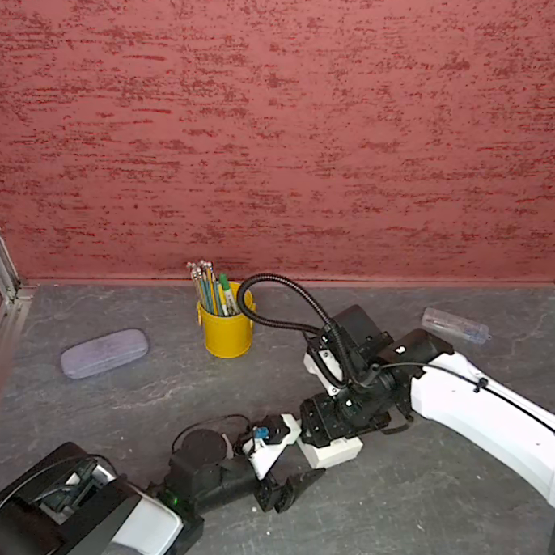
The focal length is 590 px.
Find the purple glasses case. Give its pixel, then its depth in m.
(89, 356), 1.074 m
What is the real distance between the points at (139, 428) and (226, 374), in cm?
18.7
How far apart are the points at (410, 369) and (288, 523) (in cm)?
41.4
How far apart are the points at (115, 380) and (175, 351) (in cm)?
12.6
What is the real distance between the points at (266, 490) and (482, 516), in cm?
36.9
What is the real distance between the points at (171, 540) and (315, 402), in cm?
24.9
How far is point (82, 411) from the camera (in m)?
1.040
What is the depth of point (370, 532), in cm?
90.4
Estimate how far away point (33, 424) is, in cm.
102.1
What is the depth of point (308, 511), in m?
0.923
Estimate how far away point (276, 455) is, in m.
0.781
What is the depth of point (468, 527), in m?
0.912
